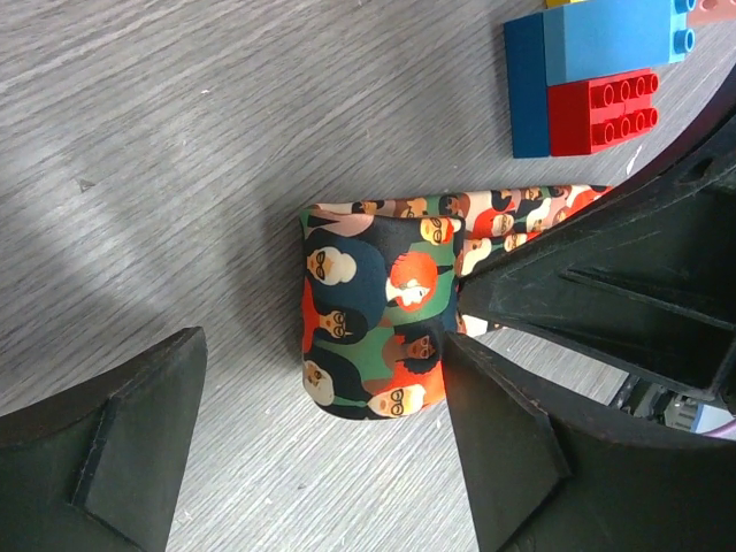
The red block located at (x=603, y=112) has a depth from the camera of 22.1 cm.
The red block located at (x=603, y=112) lies to the gripper's right.
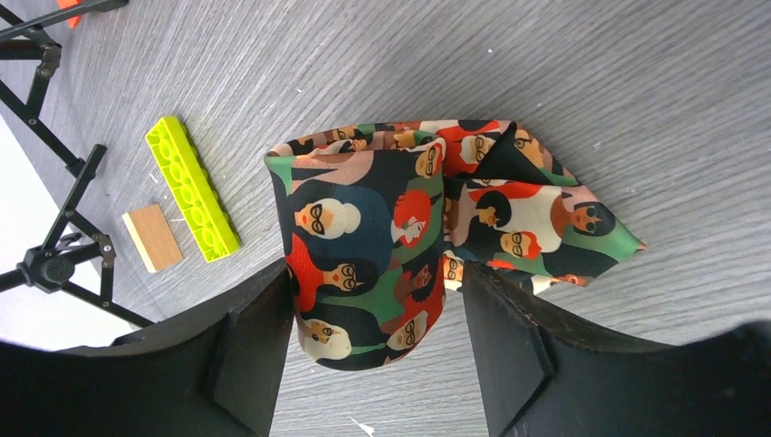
The wooden block located at (x=154, y=240) has a depth from the camera of 30.9 cm.
The wooden block located at (x=154, y=240) lies to the gripper's left.
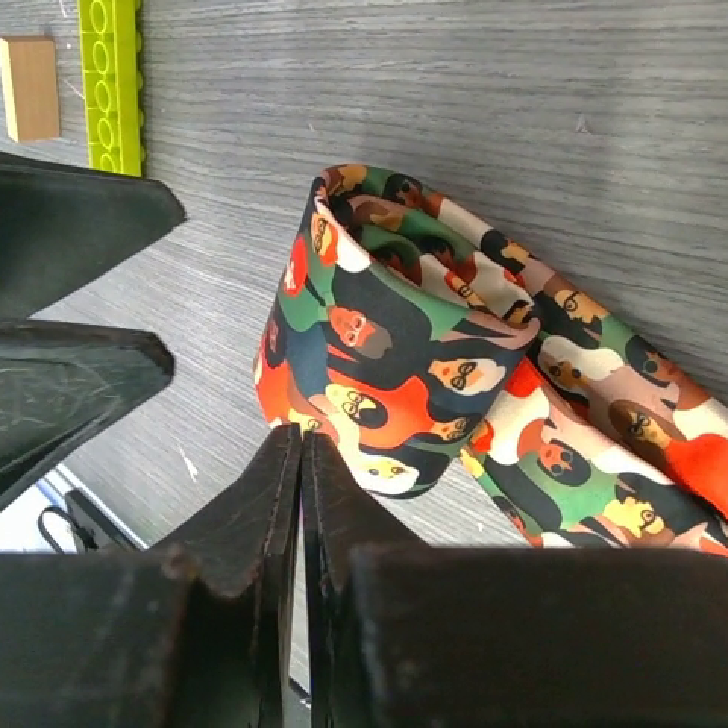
The wooden block located at (x=28, y=53) has a depth from the camera of 32.8 cm.
The wooden block located at (x=28, y=53) lies to the gripper's left.
